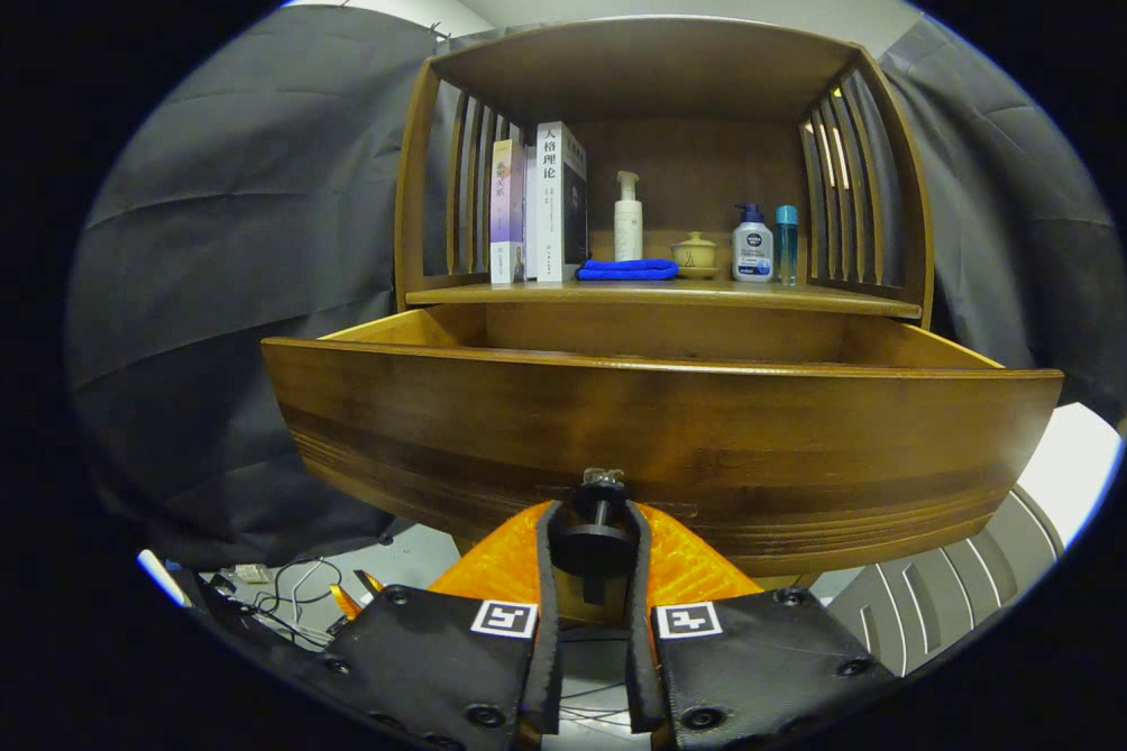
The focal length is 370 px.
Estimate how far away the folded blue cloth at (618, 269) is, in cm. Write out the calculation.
Actual size ≈ 13.5 cm
Opposite edges: (578, 269), (678, 269)
Apparent size = 678 − 578 = 100 px
Distance from the camera = focal length × actual size ÷ apparent size = 370 × 13.5 ÷ 100 = 50.0 cm
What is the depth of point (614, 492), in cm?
14.8
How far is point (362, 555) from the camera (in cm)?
78.5
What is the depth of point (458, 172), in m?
0.411
